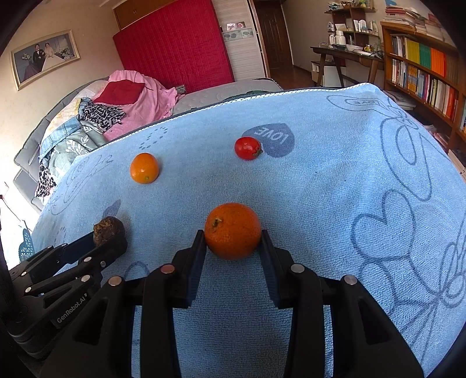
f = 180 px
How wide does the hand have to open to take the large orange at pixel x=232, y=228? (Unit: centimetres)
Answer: 3.5
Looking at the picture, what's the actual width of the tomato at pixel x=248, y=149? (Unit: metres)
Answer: 0.027
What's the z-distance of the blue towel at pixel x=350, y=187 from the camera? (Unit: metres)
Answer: 0.130
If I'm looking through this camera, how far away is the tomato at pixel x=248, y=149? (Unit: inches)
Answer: 6.8
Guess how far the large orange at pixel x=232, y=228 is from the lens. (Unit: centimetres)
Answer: 10.2
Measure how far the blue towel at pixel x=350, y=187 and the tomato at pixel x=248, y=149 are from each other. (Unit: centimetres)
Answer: 10.3
